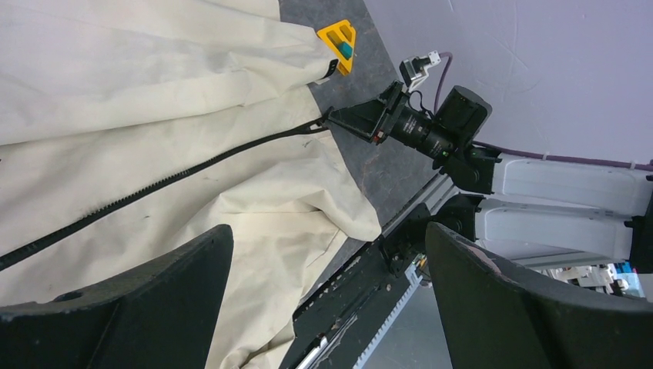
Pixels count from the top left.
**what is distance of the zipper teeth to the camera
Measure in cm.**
24.6

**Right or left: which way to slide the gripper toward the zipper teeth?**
left

